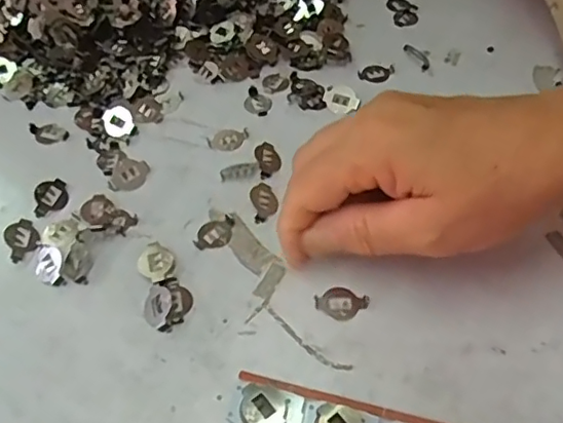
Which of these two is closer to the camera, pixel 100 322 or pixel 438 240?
pixel 438 240

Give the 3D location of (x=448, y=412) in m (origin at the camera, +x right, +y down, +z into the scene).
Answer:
(0.067, 0.080, 0.235)

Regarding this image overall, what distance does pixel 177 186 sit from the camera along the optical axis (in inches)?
12.13

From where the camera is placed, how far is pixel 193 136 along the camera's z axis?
0.330 m

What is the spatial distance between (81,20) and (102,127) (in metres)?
0.089

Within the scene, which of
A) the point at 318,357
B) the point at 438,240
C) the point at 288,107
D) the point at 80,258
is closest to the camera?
the point at 438,240

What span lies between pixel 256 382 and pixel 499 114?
144 mm

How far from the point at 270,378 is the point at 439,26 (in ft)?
0.853

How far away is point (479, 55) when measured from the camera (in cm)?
37.0

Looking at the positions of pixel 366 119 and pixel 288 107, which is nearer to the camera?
pixel 366 119

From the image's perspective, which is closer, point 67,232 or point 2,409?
point 2,409

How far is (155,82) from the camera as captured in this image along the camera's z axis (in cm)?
35.6

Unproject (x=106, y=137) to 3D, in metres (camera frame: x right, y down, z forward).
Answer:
(-0.098, -0.042, 0.327)

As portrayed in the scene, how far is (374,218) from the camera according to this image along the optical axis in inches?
9.41

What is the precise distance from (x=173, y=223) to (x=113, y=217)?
30 millimetres

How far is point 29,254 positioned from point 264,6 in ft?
0.688

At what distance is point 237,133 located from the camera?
1.079 ft

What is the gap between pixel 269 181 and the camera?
30.8 cm

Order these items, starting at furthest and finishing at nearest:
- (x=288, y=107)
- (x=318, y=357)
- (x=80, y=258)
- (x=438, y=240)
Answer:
(x=288, y=107)
(x=80, y=258)
(x=318, y=357)
(x=438, y=240)

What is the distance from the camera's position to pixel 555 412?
0.767 ft

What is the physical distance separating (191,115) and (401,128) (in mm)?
155

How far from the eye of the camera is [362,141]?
22.7 cm

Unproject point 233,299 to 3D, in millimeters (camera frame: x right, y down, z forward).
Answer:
(-22, 40, 267)
